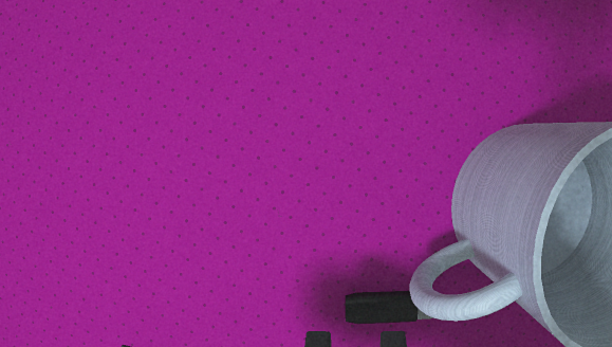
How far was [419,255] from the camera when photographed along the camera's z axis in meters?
0.234

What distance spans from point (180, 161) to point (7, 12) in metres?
0.152

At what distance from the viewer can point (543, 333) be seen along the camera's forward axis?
0.235 metres

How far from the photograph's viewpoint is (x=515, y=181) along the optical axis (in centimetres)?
15.9

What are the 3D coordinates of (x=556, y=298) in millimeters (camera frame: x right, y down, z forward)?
(121, 61, 193)

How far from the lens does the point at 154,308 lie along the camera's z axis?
0.242 m

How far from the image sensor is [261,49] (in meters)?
0.227

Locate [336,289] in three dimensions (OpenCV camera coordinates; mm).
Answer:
(16, 61, 237)

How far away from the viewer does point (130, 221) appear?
0.782ft

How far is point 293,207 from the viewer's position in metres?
0.234

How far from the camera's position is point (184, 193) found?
9.27 inches
